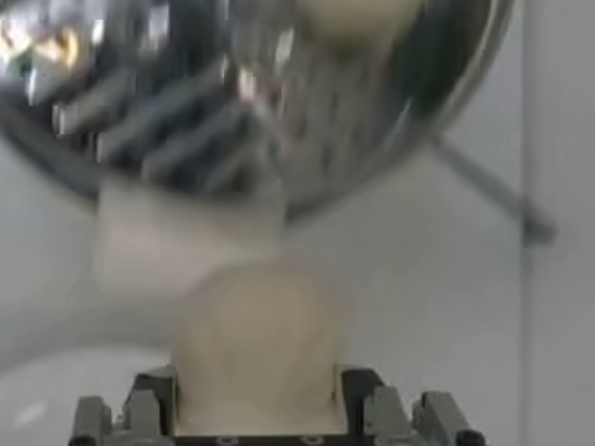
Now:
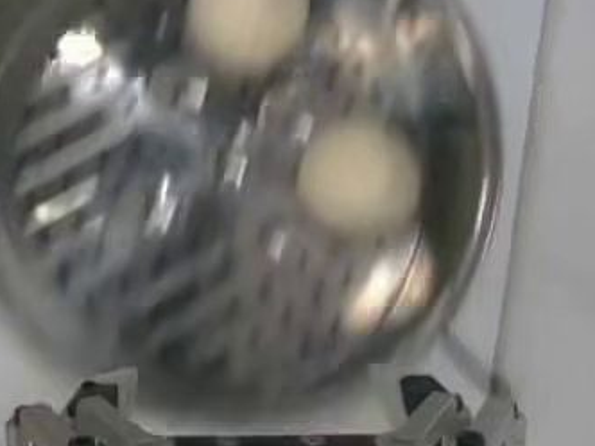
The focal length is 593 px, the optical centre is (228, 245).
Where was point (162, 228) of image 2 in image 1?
[156, 44]
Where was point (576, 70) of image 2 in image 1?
out of view
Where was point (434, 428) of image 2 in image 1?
on the gripper
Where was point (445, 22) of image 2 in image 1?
out of view
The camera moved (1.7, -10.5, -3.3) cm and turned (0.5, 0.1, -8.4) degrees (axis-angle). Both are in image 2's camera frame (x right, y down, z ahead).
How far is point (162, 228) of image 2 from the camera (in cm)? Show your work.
Same point in image 1: (156, 44)
Lens distortion: small
Without the rotation = (156, 44) rotated by (-0.5, -0.1, 8.4) degrees = (185, 41)
Parallax in y = 41 - 228 = -187 px
Pixels from centre = 41 - 245 = -204 px
Depth = (focal length × move down - pixels from centre × move ahead) / parallax = (593 × (-10.5) - (-204) × (-3.3)) / (-187) = (-6226.5 - 673.2) / (-187) = -6899.7 / (-187) = 36.9 cm
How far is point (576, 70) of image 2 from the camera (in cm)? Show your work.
Same point in image 1: out of view, so can't triangulate
Estimated depth ≈ 55.5 cm
